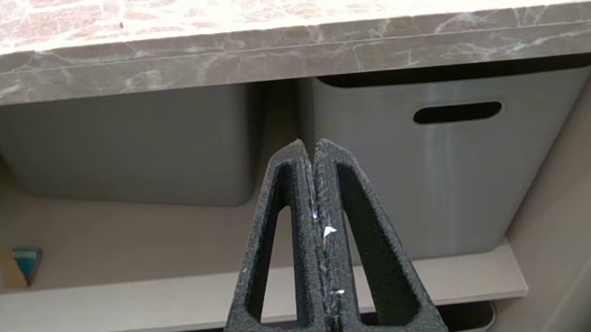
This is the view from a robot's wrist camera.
**Tell me the distance from the camera to point 55,66. Write numbers in words.**
Two hundred ninety-five millimetres.

**Out of point 34,97 and point 121,161, which is closer in?**
Point 34,97.

**Could you estimate how far point 152,217 is from the camera? Write numbers in words.**
Seven hundred twenty-six millimetres.

**Along the viewing direction, how far away is point 458,146? Write numbers in words.**
Five hundred thirteen millimetres.

**How far away does point 64,135 sit from the point where this was shot? Write numbers in words.**
Six hundred twenty-nine millimetres.

**In this picture, how far from the camera is point 322,101? Write numbers in words.**
Four hundred seventy-one millimetres.

